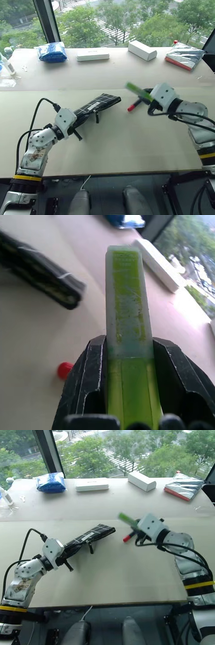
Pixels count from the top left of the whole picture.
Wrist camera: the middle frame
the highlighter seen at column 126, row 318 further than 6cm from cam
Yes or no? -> Yes
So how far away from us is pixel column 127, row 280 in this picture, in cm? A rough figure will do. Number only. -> 10
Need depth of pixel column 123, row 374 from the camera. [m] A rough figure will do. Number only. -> 0.08
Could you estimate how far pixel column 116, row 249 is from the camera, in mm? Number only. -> 115
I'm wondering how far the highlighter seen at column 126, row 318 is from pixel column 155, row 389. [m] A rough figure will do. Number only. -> 0.04
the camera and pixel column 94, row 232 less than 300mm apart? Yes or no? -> No
